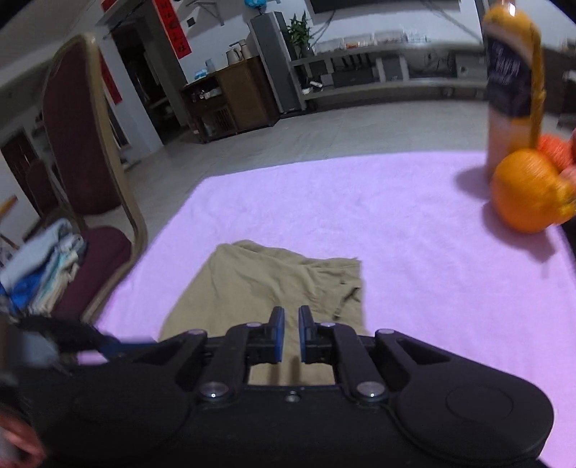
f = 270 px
<question>How far does the camera sit from the spot at pixel (394, 163)? A rough figure will do.</question>
<answer>The camera is 0.4 m from the spot at pixel (394, 163).</answer>
<question>Tell me how far into the scene the spot at pixel (500, 242) sits, measured from the camera. A rough figure will do.</question>
<answer>That's 0.3 m.</answer>
<question>Would you say the spot at pixel (131, 68) lies more than 6 m from where the camera is? True or false?</question>
<answer>False.</answer>
<question>What is the Euclidean distance between the spot at pixel (500, 242) and the spot at pixel (290, 148)? A rough figure will do.</question>
<answer>Roughly 1.5 m in a straight line.</answer>
<question>Any idea how far the spot at pixel (394, 163) is from the spot at pixel (131, 68)? A rough figure will do.</question>
<answer>roughly 4.2 m</answer>
<question>What's the depth of the spot at pixel (257, 120) in this frame? A rough figure will do.</question>
<answer>Depth: 2.1 m.</answer>
